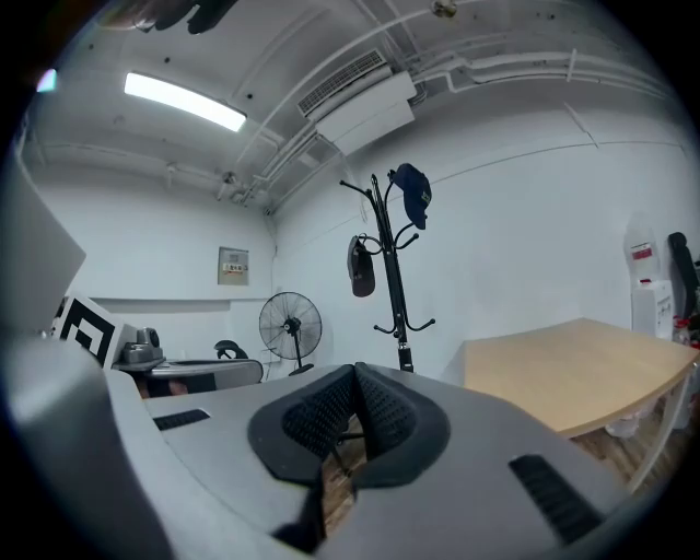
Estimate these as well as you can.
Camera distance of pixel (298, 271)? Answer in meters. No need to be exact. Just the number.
2.41

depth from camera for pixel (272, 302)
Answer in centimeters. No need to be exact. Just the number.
226

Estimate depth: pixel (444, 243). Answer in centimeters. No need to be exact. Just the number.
130

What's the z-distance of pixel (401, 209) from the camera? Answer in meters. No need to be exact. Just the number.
1.54

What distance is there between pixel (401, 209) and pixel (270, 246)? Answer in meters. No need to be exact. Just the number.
2.36

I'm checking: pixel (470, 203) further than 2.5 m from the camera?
No

